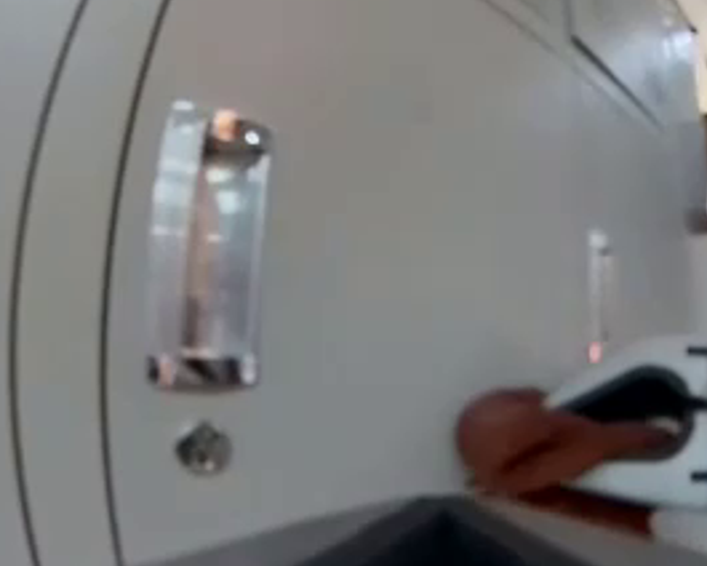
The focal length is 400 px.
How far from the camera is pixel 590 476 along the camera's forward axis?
0.175 metres

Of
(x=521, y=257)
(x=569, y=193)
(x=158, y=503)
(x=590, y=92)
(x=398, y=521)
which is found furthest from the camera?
(x=590, y=92)

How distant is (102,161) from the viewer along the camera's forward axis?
13.7 cm

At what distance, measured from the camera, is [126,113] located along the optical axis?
0.141 meters

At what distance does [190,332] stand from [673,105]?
649mm

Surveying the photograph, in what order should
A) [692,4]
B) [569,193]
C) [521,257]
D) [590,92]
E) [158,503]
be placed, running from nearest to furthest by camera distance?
1. [158,503]
2. [521,257]
3. [569,193]
4. [590,92]
5. [692,4]

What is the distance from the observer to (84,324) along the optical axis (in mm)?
133

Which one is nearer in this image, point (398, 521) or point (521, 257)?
point (398, 521)

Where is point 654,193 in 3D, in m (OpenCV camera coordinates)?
(0.336, -0.107, 0.370)

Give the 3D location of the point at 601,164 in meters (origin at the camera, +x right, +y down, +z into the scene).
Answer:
(0.215, -0.109, 0.305)

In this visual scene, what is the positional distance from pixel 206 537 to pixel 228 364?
0.235 ft

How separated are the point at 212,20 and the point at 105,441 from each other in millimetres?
170

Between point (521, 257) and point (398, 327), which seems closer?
point (398, 327)

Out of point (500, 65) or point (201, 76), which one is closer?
point (201, 76)

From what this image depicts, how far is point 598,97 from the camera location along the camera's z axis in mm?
312

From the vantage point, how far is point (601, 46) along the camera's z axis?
0.321 meters

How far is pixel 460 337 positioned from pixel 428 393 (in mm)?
36

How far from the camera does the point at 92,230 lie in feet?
0.444

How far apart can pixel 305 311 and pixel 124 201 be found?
8.2 centimetres

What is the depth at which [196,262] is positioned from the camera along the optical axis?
152mm

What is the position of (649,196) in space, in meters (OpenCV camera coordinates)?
(0.319, -0.100, 0.361)

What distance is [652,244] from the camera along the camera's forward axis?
357mm

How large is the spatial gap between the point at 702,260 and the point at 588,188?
0.315 meters
